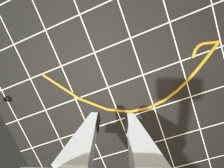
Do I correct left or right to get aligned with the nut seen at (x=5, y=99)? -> left
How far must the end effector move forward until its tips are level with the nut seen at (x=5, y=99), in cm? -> approx. 5.5 cm
